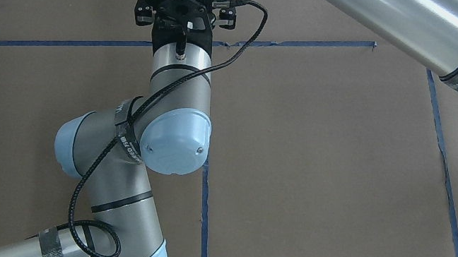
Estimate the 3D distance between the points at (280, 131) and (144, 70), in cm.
26.3
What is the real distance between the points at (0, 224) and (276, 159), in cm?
45.5
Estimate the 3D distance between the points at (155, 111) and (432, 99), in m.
0.54
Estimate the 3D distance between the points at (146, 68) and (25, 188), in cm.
28.6
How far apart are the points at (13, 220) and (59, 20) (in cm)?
36.4
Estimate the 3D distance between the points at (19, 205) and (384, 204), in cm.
58.8
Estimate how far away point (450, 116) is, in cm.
85.4
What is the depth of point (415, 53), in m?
0.43
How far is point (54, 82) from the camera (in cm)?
86.7
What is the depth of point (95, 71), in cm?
88.1
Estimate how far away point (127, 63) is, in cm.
88.6
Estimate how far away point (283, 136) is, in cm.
83.8
